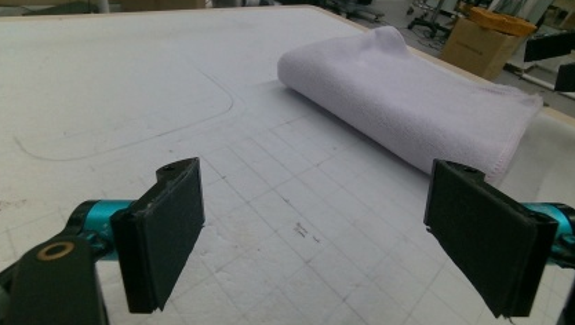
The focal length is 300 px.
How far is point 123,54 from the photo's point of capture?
0.907ft

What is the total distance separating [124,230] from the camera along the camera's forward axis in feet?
0.199

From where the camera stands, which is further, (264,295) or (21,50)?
(21,50)

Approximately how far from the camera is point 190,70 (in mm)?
277

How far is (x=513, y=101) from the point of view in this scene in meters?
0.280

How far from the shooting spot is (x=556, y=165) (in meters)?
0.273

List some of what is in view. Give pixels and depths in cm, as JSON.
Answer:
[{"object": "towel", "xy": [407, 99], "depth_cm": 23.7}]

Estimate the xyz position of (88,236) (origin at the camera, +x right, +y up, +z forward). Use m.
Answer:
(-0.045, -0.017, 0.068)

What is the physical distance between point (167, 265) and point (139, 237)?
0.013 meters

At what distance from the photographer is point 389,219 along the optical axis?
0.596 feet

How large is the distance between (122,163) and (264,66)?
0.187 metres

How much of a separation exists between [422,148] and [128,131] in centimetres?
19.8

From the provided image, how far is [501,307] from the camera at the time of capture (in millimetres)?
67

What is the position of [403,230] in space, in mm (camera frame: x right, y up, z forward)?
(68, -40, 177)

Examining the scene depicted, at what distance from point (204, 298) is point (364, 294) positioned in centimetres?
7.4

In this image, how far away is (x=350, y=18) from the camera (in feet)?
10.346

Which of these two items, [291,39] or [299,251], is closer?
[299,251]

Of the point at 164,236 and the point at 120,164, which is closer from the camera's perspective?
the point at 164,236
